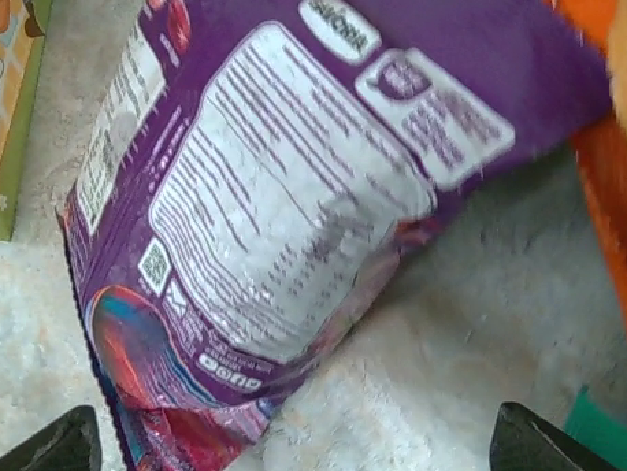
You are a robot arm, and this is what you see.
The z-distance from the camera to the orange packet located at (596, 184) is 95 millimeters.
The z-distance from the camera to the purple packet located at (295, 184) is 107 millimeters.
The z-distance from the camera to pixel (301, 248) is 108 millimeters.
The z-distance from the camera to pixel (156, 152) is 137 millimeters.
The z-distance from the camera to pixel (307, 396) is 151 millimeters.
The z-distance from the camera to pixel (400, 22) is 105 millimeters.
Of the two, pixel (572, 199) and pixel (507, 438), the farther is pixel (572, 199).
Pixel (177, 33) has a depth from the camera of 138 millimeters.
